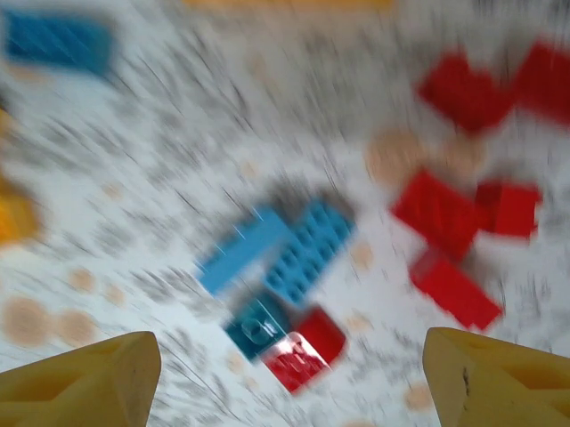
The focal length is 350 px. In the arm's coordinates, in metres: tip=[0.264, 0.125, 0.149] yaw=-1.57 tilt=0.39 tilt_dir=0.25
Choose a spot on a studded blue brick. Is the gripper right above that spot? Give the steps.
Studded blue brick: pixel (321, 231)
Spot straight below the gripper: (309, 259)
Error right in the image ≈ 0.007 m
Error up in the image ≈ 0.017 m
Image right, in the arm's axes = (cos(yaw), sin(yaw)) = (cos(-1.57), sin(-1.57)) = (0.001, -1.000)
Image up, in the arm's axes = (-sin(yaw), cos(yaw)) = (1.000, 0.001)
Move = error right × image right + error up × image up = 0.007 × (0.001, -1.000) + 0.017 × (1.000, 0.001) = (0.017, -0.007) m
Goal = tip + move = (0.264, 0.125) + (0.017, -0.007) = (0.281, 0.118) m
Length of the move = √(0.017² + (-0.007)²) = 0.018 m
Lined up (within 0.02 m)? 0.018 < 0.02, so yes
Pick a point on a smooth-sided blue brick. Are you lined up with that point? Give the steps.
Smooth-sided blue brick: pixel (262, 324)
Spot straight below the gripper: (309, 259)
Error right in the image ≈ -0.031 m
Error up in the image ≈ -0.042 m
Image right, in the arm's axes = (cos(yaw), sin(yaw)) = (cos(-1.57), sin(-1.57)) = (0.001, -1.000)
Image up, in the arm's axes = (-sin(yaw), cos(yaw)) = (1.000, 0.001)
Move = error right × image right + error up × image up = -0.031 × (0.001, -1.000) + (-0.042) × (1.000, 0.001) = (-0.042, 0.031) m
Goal = tip + move = (0.264, 0.125) + (-0.042, 0.031) = (0.222, 0.156) m
Length of the move = √((-0.042)² + 0.031²) = 0.052 m
Lined up (within 0.02 m)? 0.052 ≥ 0.02, so no
